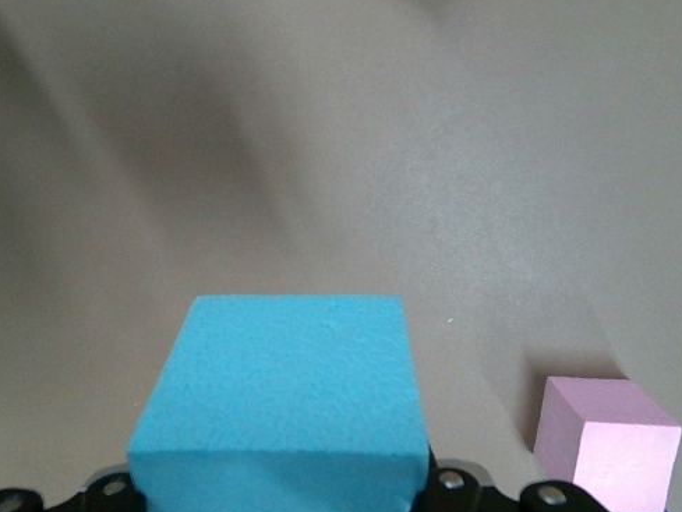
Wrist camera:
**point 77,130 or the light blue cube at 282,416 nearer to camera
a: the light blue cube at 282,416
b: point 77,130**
a

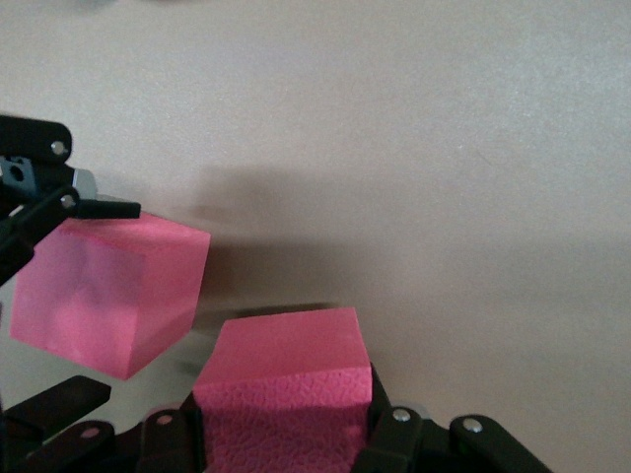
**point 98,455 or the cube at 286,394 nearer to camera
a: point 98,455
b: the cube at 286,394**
a

